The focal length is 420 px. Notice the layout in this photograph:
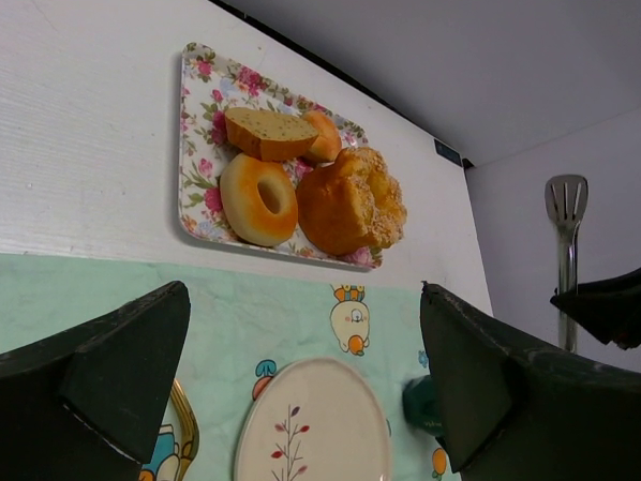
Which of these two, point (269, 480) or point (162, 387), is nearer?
point (162, 387)

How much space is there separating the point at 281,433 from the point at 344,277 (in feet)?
0.66

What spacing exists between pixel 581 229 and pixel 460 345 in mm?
814

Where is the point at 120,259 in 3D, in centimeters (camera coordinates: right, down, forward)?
(-15.9, 1.5, 33.3)

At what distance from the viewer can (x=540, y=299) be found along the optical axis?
0.81 meters

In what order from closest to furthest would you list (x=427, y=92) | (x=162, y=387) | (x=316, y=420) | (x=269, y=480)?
(x=162, y=387)
(x=269, y=480)
(x=316, y=420)
(x=427, y=92)

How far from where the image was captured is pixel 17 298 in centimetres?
27.7

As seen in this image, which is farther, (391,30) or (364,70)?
(364,70)

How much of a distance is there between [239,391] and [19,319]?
0.18 metres

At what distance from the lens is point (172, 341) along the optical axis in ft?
0.43

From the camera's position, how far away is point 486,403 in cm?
8.9

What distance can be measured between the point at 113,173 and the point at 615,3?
25.55 inches

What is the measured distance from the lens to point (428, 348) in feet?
0.45

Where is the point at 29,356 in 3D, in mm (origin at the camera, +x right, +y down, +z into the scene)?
(-57, 23, 81)

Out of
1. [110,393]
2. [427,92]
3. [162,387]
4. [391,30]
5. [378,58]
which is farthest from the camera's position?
[427,92]

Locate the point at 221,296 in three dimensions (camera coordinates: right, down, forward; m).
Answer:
(-0.092, 0.052, 0.388)

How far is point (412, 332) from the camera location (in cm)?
59.6

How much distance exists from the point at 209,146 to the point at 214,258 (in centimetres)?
11.6

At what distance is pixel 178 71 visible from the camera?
1.393 ft

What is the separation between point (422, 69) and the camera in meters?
0.67

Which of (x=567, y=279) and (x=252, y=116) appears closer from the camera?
(x=252, y=116)

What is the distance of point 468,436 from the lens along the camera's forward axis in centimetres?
9.9

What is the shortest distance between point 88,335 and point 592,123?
0.92m
